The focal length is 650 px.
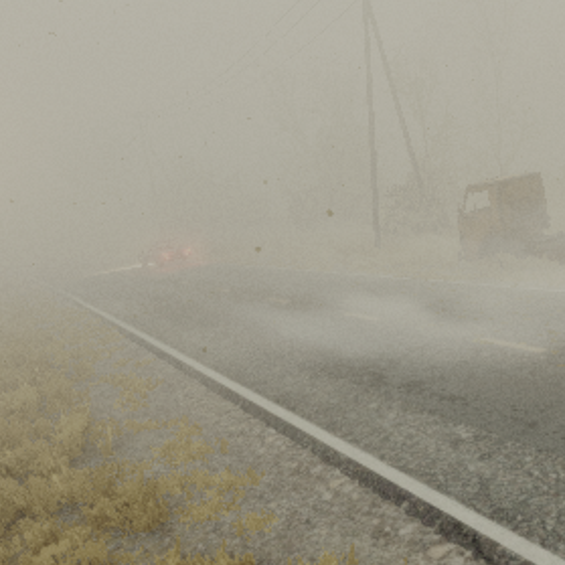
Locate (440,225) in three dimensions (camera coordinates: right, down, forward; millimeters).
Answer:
(7309, -2542, 28982)

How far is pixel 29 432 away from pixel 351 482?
7.32 m

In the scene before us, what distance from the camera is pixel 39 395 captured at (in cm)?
1404

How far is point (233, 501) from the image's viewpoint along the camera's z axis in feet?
24.6

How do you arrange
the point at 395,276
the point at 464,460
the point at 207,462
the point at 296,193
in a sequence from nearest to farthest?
the point at 464,460
the point at 207,462
the point at 395,276
the point at 296,193

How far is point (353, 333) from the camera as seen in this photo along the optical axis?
43.4 feet

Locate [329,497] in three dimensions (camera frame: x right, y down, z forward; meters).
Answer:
(0.54, 2.38, 7.03)

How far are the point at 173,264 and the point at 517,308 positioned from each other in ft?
98.3

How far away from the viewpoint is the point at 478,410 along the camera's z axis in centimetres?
777

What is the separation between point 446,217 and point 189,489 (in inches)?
900

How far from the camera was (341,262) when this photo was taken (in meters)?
26.4

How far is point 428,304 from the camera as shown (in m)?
14.4

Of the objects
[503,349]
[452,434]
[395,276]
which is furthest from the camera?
[395,276]

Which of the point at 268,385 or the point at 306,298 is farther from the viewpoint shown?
the point at 306,298

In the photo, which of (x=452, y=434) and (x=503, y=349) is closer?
(x=452, y=434)

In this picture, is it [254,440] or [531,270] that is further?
[531,270]

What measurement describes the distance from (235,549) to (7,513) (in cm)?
372

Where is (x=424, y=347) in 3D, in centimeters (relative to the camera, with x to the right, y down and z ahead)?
(251, 115, 1102)

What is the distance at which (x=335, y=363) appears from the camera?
37.4ft

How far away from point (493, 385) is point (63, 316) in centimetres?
2185

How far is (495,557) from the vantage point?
502 cm

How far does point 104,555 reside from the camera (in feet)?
21.0
